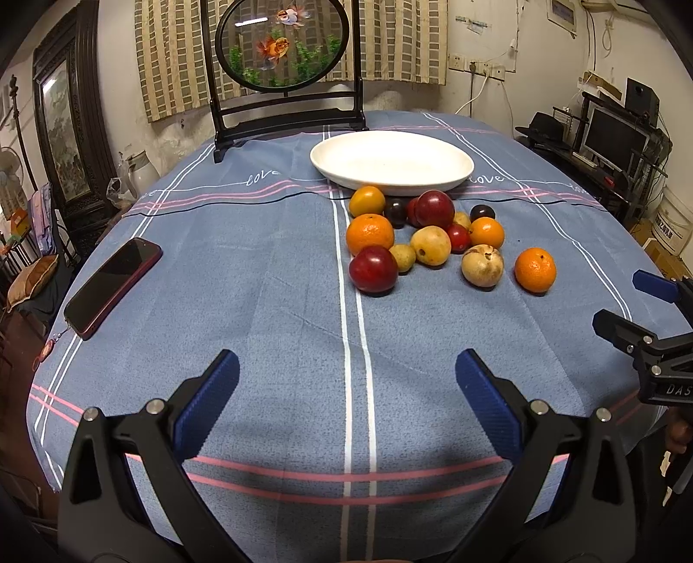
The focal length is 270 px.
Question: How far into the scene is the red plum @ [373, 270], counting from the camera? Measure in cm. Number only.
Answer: 20.3

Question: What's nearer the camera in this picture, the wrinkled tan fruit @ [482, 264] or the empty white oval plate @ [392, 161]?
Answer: wrinkled tan fruit

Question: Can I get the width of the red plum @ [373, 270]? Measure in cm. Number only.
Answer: 3.8

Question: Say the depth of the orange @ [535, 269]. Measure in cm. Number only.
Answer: 19.7

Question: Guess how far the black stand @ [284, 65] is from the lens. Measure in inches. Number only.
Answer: 17.6

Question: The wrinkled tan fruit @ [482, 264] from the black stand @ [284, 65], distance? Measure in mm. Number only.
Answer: 579

